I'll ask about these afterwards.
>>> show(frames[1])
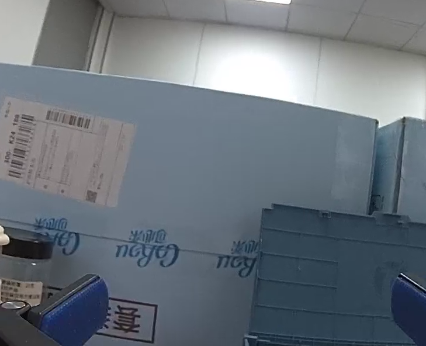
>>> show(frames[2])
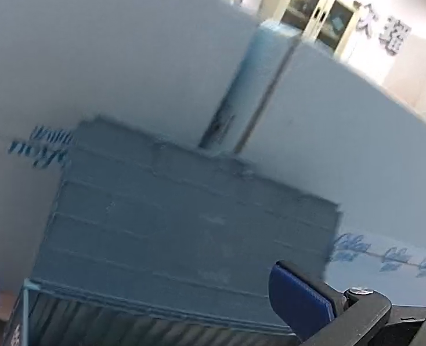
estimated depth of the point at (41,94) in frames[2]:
9.8 inches
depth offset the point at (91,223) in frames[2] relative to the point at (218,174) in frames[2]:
-1.4 inches
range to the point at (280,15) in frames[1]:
148.5 inches
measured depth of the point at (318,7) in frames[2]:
142.9 inches
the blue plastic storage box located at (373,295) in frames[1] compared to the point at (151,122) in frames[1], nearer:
The blue plastic storage box located at (373,295) in frames[1]
